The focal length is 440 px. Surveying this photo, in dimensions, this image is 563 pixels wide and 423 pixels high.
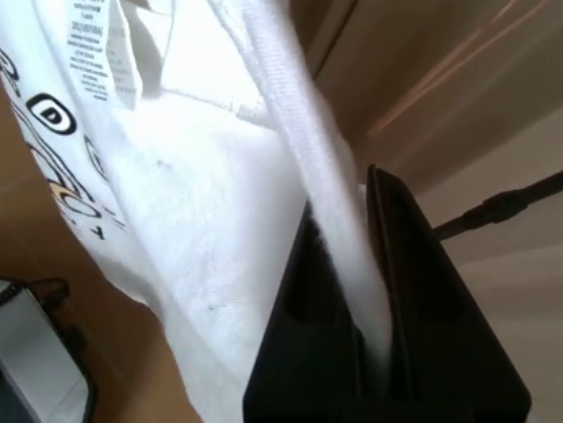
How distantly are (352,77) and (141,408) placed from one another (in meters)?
0.949

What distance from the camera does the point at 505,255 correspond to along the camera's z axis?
990 millimetres

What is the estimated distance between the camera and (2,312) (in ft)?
2.740

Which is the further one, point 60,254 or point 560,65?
point 60,254

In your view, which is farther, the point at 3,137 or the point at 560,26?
the point at 3,137

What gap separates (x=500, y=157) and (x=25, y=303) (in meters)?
0.961

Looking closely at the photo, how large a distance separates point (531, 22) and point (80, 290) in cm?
111.6

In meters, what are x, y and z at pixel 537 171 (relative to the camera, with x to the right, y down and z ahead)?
(0.494, -0.076, 0.782)

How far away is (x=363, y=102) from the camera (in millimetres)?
1105

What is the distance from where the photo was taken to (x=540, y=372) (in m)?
1.157

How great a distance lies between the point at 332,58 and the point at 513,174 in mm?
520

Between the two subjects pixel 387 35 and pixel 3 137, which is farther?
pixel 3 137

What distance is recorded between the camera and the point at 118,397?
1.056 meters

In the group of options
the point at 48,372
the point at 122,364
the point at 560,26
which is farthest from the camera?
the point at 122,364

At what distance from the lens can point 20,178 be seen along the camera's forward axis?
3.783 feet

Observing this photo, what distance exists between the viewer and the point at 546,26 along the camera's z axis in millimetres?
622

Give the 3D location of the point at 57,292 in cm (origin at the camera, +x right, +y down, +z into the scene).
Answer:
(-45.0, 16.3, 91.9)

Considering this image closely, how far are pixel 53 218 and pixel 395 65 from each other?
917mm

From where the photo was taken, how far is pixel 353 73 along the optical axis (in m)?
1.059

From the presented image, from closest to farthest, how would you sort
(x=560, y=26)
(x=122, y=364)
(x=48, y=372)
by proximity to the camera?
(x=560, y=26)
(x=48, y=372)
(x=122, y=364)

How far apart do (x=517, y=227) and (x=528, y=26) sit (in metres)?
0.439

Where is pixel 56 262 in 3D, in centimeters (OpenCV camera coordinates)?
(-55.0, 12.5, 111.7)

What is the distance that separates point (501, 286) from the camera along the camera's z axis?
1.074 meters
